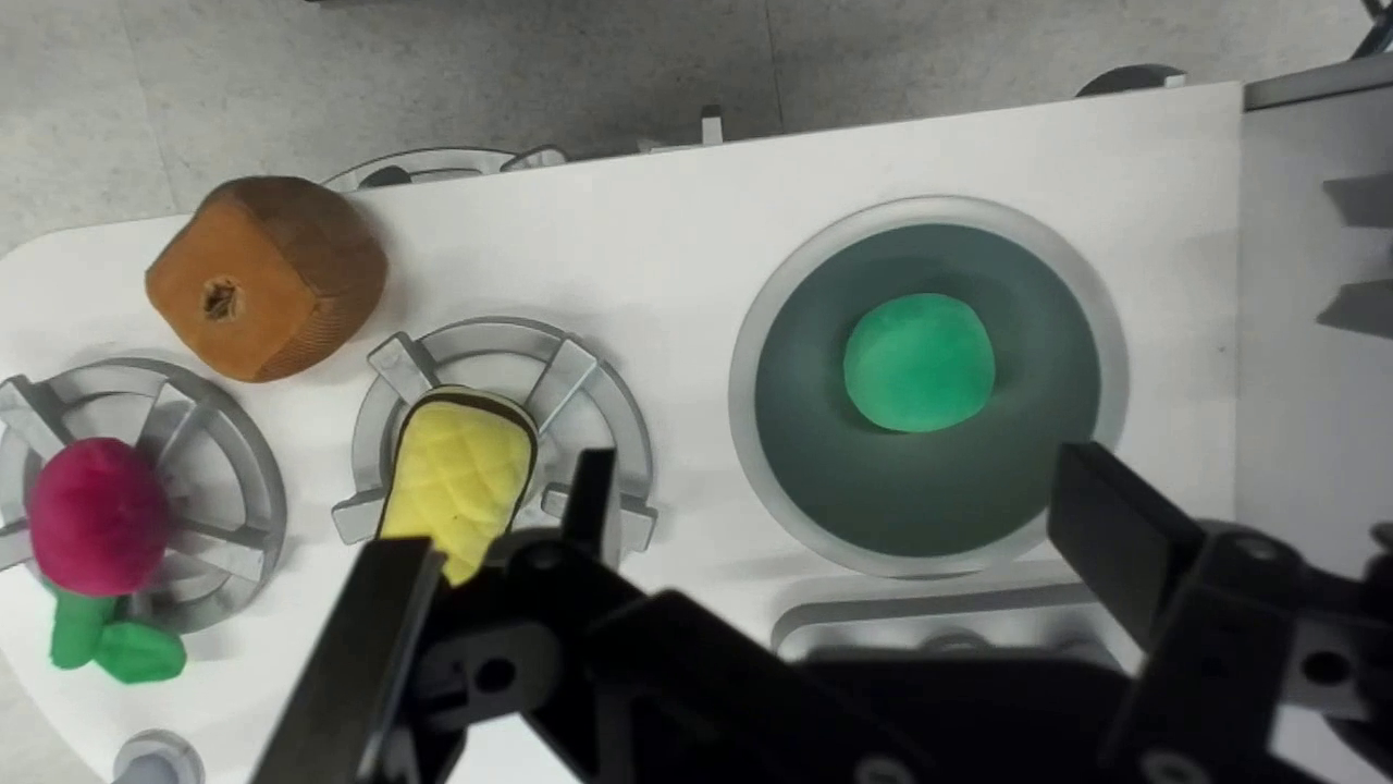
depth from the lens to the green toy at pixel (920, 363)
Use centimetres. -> approx. 34.7 centimetres
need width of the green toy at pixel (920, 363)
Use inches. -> approx. 2.6 inches
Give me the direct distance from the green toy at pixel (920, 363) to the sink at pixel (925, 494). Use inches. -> approx. 2.4 inches
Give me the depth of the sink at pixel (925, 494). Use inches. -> approx. 14.2 inches
